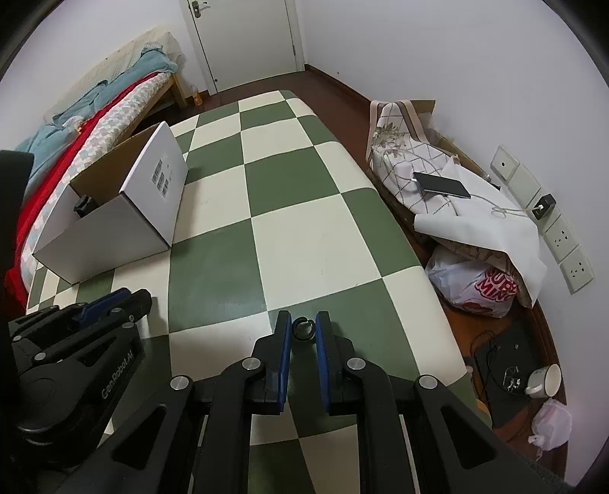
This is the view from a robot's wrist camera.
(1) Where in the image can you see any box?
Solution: (114, 224)
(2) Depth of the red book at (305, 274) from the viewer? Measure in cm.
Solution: No red book in view
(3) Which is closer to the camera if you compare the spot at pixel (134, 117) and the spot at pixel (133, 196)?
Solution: The spot at pixel (133, 196)
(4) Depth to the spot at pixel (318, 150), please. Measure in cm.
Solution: 22.3 centimetres
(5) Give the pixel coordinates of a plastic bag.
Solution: (480, 285)
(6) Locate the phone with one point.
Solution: (442, 185)
